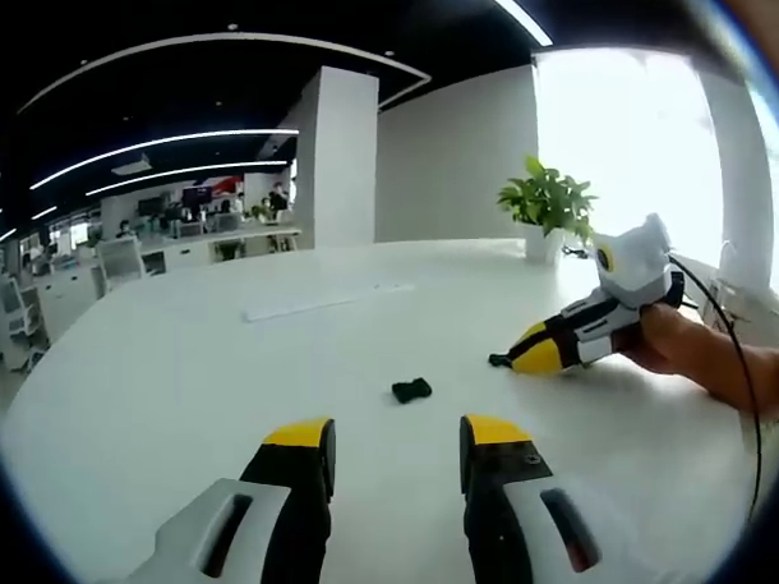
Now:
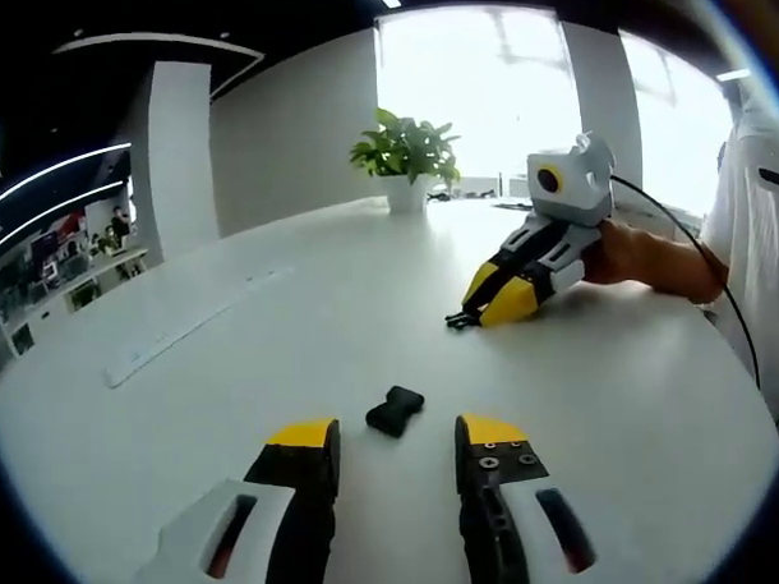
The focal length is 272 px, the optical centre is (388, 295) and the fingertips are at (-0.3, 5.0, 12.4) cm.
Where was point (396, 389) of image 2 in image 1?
[420, 379]
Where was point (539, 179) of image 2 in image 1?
[598, 257]
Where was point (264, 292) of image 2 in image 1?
[385, 299]
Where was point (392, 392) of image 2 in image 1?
[417, 380]
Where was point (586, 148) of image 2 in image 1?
[641, 232]
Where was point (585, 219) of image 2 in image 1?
[627, 300]
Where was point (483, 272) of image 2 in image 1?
[533, 329]
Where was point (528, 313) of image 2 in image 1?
[555, 373]
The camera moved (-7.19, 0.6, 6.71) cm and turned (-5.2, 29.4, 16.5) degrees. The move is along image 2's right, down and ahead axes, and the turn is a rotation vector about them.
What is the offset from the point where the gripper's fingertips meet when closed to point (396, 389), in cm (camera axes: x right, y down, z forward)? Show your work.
Same point in image 1: (420, 379)
Lens distortion: small
With the camera's turn undone = (420, 379) rotated by (5.2, -29.4, -16.5) degrees = (298, 364)
Parallax in x = 298 - 396 = -98 px
Pixels from centre = 298 - 388 = -90 px
Depth = (focal length · move right - pixels from centre · move ahead) / parallax = (272 · (-7.19) - (-90) · 6.71) / (-98) = (-1955.68 - (-603.9)) / (-98) = -1351.78 / (-98) = 13.8 cm
Right of the camera ≈ 0.4 cm
Down from the camera ≈ 5.0 cm
Offset = (right, down, depth) - fingertips = (0.4, 5.0, 13.8) - (-0.3, 5.0, 12.4) = (0.7, 0.0, 1.4) cm
Between the fingers? maybe
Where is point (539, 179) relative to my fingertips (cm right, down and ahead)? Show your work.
Same point in image 1: (598, 257)
Lens distortion: too large to triangulate
Estimated depth ≈ 20.0 cm
Right of the camera ≈ 13.5 cm
Down from the camera ≈ -10.4 cm
Offset = (right, down, depth) - fingertips = (13.5, -10.4, 20.0) - (-0.3, 5.0, 12.4) = (13.8, -15.4, 7.6) cm
Between the fingers? no
